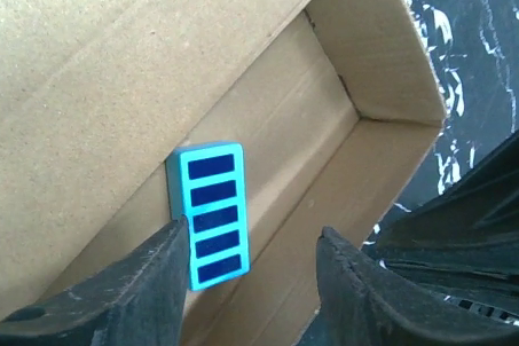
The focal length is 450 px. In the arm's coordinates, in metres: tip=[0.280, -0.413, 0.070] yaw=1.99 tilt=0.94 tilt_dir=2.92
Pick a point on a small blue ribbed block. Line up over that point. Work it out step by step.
Small blue ribbed block: at (207, 191)
Where the gripper would land: (194, 213)
Error right in the picture ≈ 0.005 m
Error up in the picture ≈ 0.007 m
Picture right, in the arm's axes = (cos(yaw), sin(yaw)) = (cos(1.99), sin(1.99)) = (-0.407, 0.913)
Picture up, in the arm's axes = (-sin(yaw), cos(yaw)) = (-0.913, -0.407)
Move = error right × picture right + error up × picture up = 0.005 × (-0.407, 0.913) + 0.007 × (-0.913, -0.407) = (-0.008, 0.002) m
Target = tip + move = (0.280, -0.413) + (-0.008, 0.002) = (0.272, -0.411) m
Length of the move = √((-0.008)² + 0.002²) = 0.008 m
Lined up already (within 0.02 m)? 0.008 < 0.02, so yes
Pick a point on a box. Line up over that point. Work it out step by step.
Box: at (139, 31)
Where the gripper would land: (194, 213)
Error right in the picture ≈ -0.039 m
Error up in the picture ≈ 0.060 m
Picture right, in the arm's axes = (cos(yaw), sin(yaw)) = (cos(1.99), sin(1.99)) = (-0.407, 0.913)
Picture up, in the arm's axes = (-sin(yaw), cos(yaw)) = (-0.913, -0.407)
Move = error right × picture right + error up × picture up = -0.039 × (-0.407, 0.913) + 0.060 × (-0.913, -0.407) = (-0.039, -0.060) m
Target = tip + move = (0.280, -0.413) + (-0.039, -0.060) = (0.241, -0.473) m
Length of the move = √((-0.039)² + (-0.060)²) = 0.072 m
Lined up already (within 0.02 m)? 0.072 ≥ 0.02, so no
